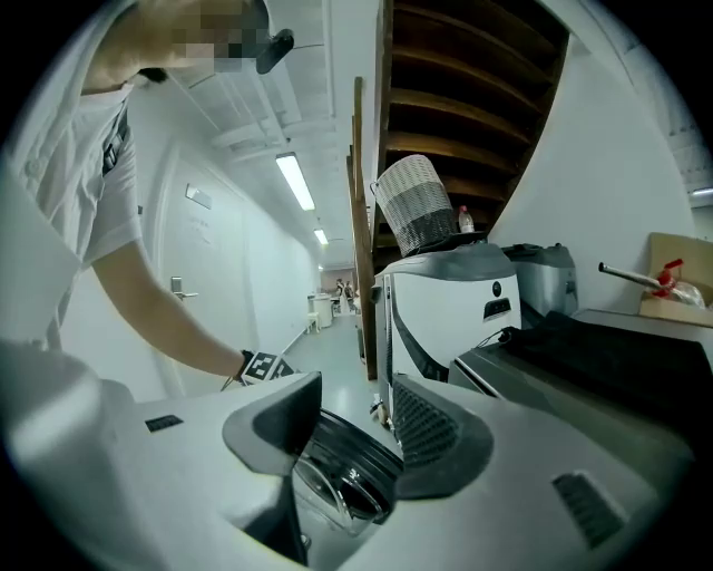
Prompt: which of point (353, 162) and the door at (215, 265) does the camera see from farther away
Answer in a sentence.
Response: The farther one is point (353, 162).

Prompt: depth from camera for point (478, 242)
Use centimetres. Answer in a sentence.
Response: It's about 52cm away.

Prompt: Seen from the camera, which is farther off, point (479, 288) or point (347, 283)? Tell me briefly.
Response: Probably point (347, 283).

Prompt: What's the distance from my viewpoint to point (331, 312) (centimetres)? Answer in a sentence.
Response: I'd estimate 411cm.

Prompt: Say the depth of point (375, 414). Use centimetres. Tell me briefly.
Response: Maybe 111cm.

